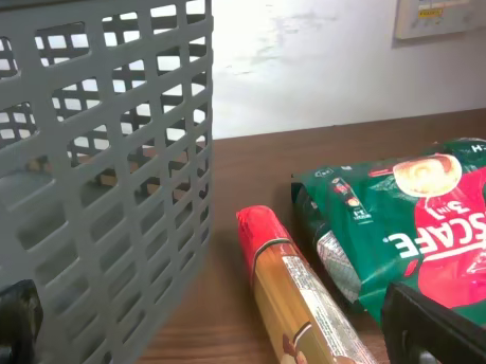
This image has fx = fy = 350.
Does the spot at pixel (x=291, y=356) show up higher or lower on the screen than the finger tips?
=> Lower.
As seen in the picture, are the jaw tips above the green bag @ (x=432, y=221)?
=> No.
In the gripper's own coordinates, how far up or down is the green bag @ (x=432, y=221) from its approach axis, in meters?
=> 0.081m down.
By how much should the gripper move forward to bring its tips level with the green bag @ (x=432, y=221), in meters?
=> 0.167m.
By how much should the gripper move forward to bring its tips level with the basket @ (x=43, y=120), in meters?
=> 0.055m.
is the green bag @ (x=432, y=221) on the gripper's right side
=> Yes.
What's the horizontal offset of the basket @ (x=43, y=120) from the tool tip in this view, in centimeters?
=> 6.5cm to the left.
